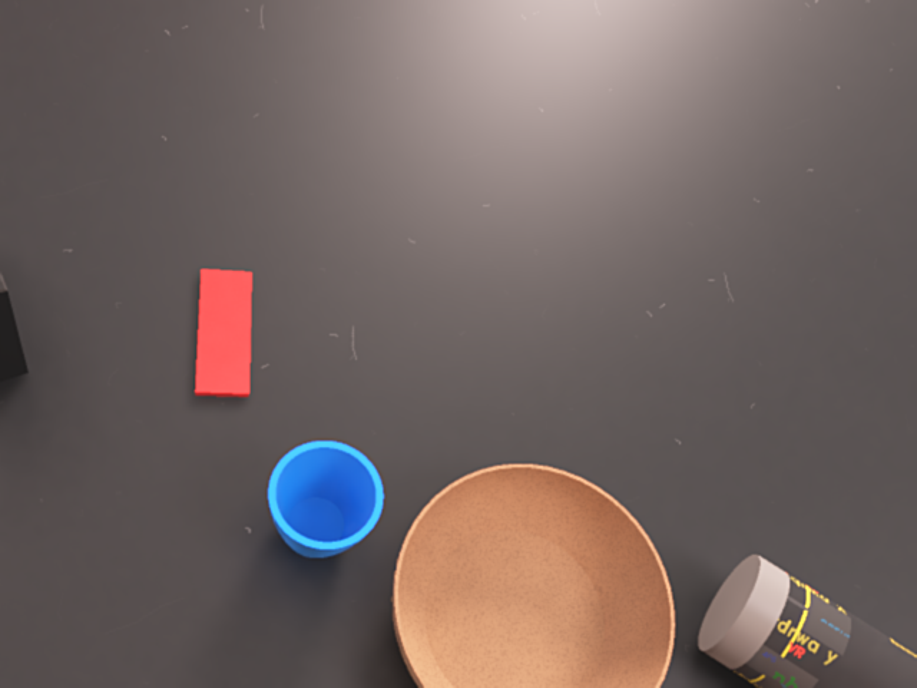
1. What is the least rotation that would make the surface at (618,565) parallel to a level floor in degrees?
53
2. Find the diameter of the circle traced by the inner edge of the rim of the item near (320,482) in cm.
4.3
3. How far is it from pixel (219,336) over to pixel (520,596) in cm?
19.0
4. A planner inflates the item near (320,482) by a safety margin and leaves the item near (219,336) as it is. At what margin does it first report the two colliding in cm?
5.4
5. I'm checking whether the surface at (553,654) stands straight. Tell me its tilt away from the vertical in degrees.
90
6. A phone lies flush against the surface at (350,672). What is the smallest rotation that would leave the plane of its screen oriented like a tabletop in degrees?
0
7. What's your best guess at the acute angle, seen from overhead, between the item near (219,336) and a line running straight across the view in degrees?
85
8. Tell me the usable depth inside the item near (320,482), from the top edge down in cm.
3.8
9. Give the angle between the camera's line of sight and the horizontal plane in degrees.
58
